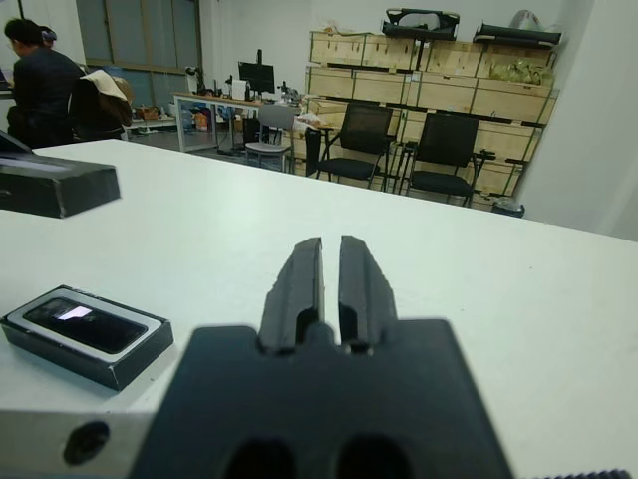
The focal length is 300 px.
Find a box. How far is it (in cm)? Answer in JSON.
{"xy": [116, 373], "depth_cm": 18.1}
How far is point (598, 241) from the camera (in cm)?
51.4
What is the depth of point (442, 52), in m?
2.44
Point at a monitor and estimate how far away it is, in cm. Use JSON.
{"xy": [260, 75], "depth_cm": 362.8}
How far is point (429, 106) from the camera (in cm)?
244.9
